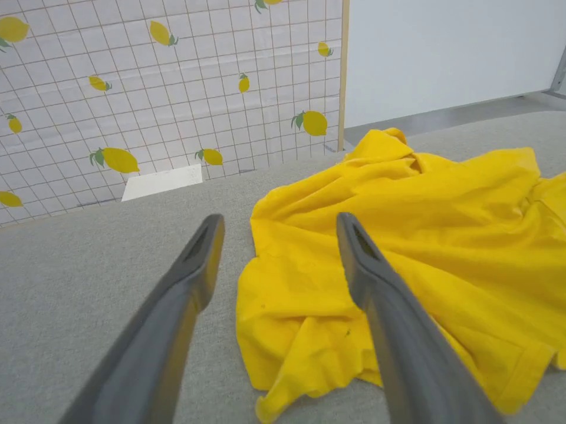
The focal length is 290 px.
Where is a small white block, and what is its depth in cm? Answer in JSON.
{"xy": [161, 182], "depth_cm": 81.6}
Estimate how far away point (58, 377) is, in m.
0.186
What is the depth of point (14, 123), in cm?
68.9
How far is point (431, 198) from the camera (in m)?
0.230
